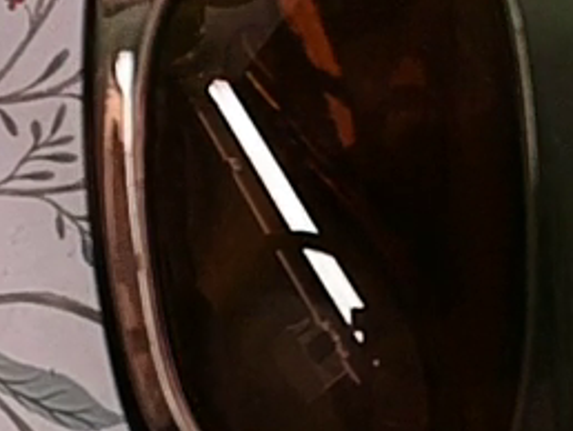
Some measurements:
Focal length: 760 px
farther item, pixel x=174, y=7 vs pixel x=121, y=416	pixel x=121, y=416
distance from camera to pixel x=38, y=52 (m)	0.129
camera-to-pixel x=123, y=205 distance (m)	0.065
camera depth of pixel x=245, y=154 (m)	0.067
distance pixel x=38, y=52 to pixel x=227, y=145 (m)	0.077
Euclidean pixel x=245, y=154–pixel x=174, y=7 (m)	0.015
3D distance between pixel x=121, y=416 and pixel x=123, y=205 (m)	0.069
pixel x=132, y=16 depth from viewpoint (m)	0.067
